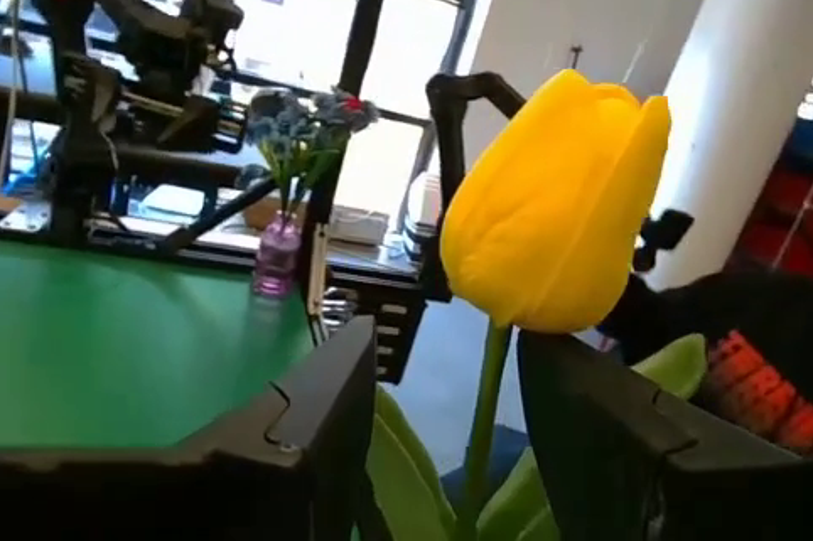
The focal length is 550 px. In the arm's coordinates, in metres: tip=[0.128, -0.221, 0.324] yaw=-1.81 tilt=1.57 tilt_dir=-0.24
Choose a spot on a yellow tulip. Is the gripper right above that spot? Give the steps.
Yellow tulip: at (554, 198)
Where the gripper would land: (453, 337)
Gap right in the image ≈ 0.005 m
Gap up in the image ≈ -0.008 m (measured parallel to the ground, though from here the point appears above the landing spot)
Image right, in the arm's axes = (cos(yaw), sin(yaw)) = (cos(-1.81), sin(-1.81)) = (-0.237, -0.972)
Image up, in the arm's axes = (-sin(yaw), cos(yaw)) = (0.972, -0.237)
Move = gap right × image right + gap up × image up = 0.005 × (-0.237, -0.972) + (-0.008) × (0.972, -0.237) = (-0.009, -0.003) m
Goal = tip + move = (0.128, -0.221) + (-0.009, -0.003) = (0.119, -0.224) m
Length of the move = √((-0.009)² + (-0.003)²) = 0.009 m
Lined up (within 0.02 m)? 0.009 < 0.02, so yes
